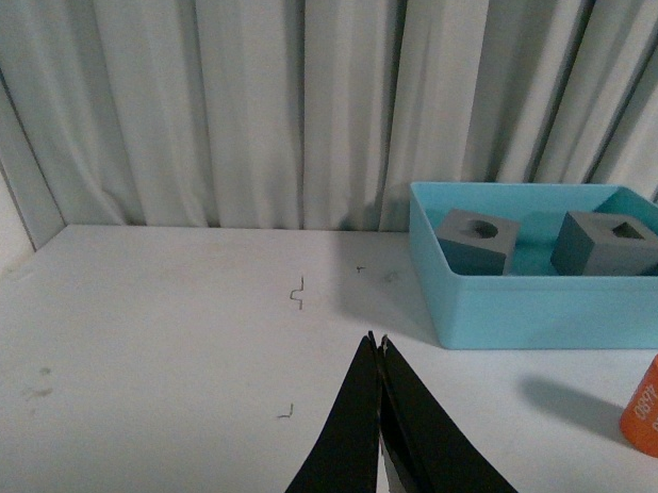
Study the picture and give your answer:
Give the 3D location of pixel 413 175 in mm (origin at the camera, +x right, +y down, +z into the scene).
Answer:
(121, -102, 611)

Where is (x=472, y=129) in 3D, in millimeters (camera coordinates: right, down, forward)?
(200, -164, 594)

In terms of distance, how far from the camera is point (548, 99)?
571mm

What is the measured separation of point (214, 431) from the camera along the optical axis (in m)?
0.371

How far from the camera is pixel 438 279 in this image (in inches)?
17.78

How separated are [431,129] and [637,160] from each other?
0.312 metres

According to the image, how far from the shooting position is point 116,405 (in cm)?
39.3

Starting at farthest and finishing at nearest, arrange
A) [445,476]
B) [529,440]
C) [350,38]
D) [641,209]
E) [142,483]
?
[641,209]
[350,38]
[529,440]
[142,483]
[445,476]

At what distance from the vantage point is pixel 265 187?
63.5 centimetres

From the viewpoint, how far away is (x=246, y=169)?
614mm

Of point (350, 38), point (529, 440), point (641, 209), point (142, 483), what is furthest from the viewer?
point (641, 209)

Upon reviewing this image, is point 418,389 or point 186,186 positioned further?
point 186,186

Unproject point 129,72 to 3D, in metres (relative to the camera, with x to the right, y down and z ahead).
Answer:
(-0.251, -0.218, 0.532)

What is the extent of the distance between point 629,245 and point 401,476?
1.800ft

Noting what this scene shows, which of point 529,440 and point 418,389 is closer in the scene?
point 418,389

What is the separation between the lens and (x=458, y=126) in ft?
1.888

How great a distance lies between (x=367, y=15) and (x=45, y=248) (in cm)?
55.0

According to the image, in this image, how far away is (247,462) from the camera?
34.6 cm

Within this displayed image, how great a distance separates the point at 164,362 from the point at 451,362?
30.1 centimetres

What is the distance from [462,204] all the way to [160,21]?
458 millimetres

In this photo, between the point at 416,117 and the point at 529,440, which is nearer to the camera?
the point at 529,440

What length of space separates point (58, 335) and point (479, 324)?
0.459 metres

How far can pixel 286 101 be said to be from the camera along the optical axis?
0.566m
